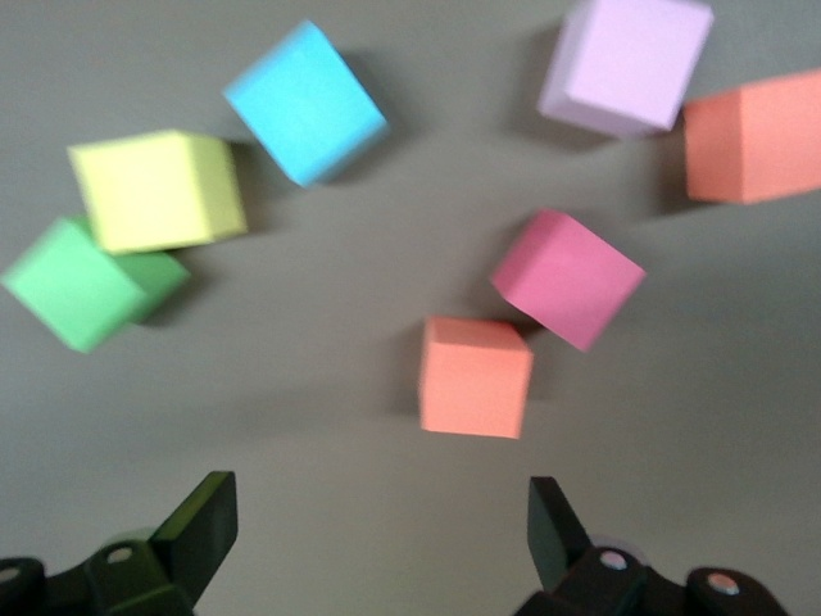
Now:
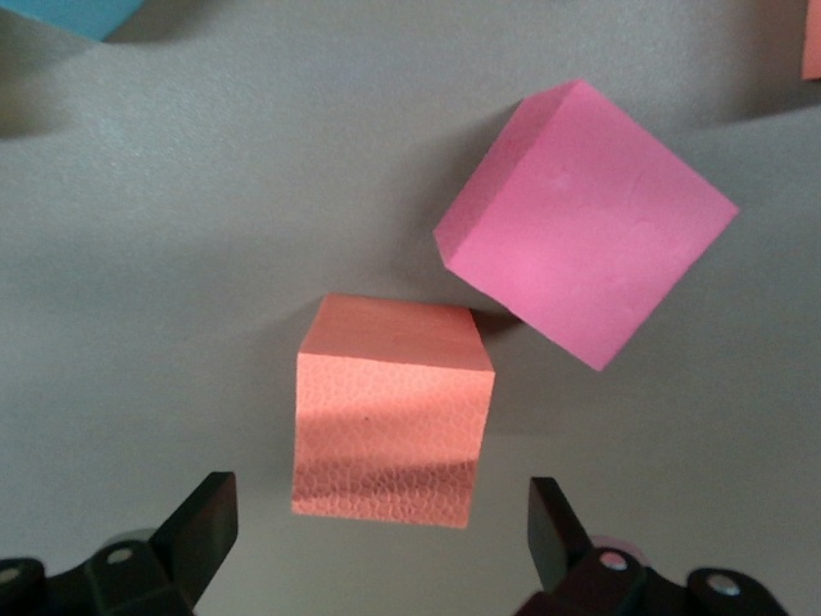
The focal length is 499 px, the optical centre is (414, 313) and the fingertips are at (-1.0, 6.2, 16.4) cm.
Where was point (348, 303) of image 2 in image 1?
[445, 319]
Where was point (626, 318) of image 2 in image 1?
[595, 324]
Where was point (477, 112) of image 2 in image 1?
[514, 214]
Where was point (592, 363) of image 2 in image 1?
[580, 348]
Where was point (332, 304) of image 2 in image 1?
[437, 320]
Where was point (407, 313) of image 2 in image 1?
[478, 324]
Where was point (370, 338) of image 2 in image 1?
[464, 337]
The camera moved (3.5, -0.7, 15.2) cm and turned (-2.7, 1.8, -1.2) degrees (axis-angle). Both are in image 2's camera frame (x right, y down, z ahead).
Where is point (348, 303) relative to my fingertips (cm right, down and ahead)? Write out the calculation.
In image 1: (445, 319)
Lens distortion: small
Corrected for the turn = (445, 319) rotated by (2.7, -1.8, 1.2) degrees = (429, 296)
Shift in x = 429 − 348 = 81 px
Pixels from centre = 429 − 414 = 15 px
Depth = (focal length × move right − pixels from centre × move ahead) / shift = (499 × 3.5 − 15 × 15.2) / 81 = (1746.5 − 228) / 81 = 1518.5 / 81 = 18.7 cm
Right of the camera = (x − centre x) × depth / focal length = (348 − 414) × 18.7 / 499 = -2.5 cm
Down from the camera = (y − centre y) × depth / focal length = (303 − 313) × 18.7 / 499 = -0.4 cm
From the fingertips = (right, down, depth) − fingertips = (-2.5, -0.4, 18.7) − (-1.0, 6.2, 16.4) = (-1.5, -6.6, 2.3) cm
Between the fingers? no
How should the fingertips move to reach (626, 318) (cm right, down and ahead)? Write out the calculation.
In image 1: (595, 324)
Lens distortion: small
Corrected for the turn = (595, 324) rotated by (2.7, -1.8, 1.2) degrees = (577, 304)
Shift in x = 577 − 626 = -49 px
Pixels from centre = 577 − 414 = 163 px
Depth = (focal length × move right − pixels from centre × move ahead) / shift = (499 × 3.5 − 163 × 15.2) / (-49) = (1746.5 − 2477.6) / (-49) = -731.1 / (-49) = 14.9 cm
Right of the camera = (x − centre x) × depth / focal length = (626 − 414) × 14.9 / 499 = 6.3 cm
Down from the camera = (y − centre y) × depth / focal length = (318 − 313) × 14.9 / 499 = 0.1 cm
From the fingertips = (right, down, depth) − fingertips = (6.3, 0.1, 14.9) − (-1.0, 6.2, 16.4) = (7.3, -6.1, -1.5) cm
Between the fingers? no
